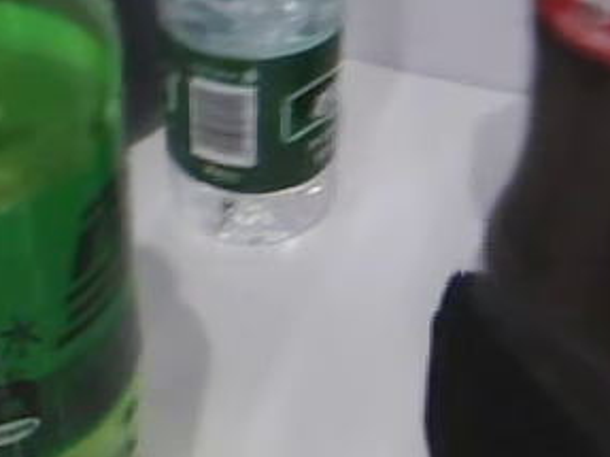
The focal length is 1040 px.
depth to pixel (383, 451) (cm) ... 28.8
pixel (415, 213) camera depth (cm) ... 35.6
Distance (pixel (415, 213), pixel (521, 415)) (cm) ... 25.7
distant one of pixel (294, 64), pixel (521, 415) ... pixel (294, 64)
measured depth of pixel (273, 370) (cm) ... 30.5
